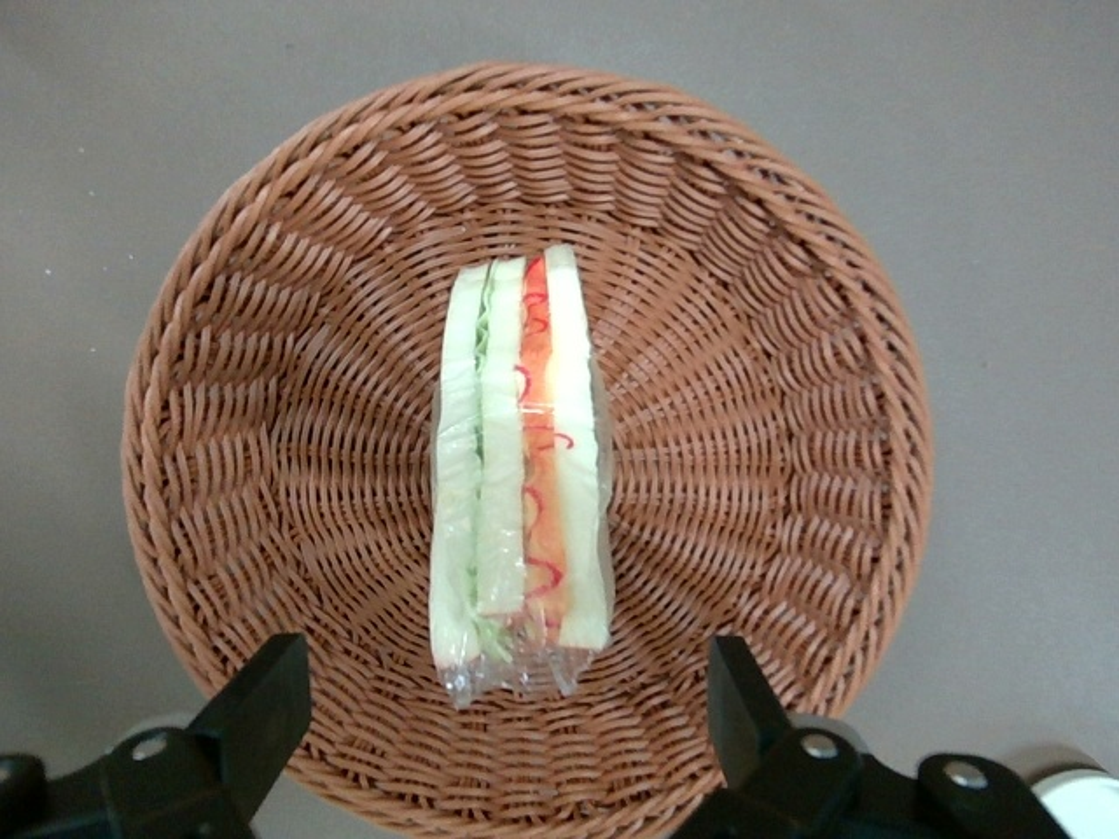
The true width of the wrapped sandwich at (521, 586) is 2.0 in.
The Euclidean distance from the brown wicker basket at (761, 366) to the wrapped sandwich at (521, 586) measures 6.1 in.
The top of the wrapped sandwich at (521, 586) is 5.3 in above the tabletop.
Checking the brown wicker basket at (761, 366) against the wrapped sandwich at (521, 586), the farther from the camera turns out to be the brown wicker basket.
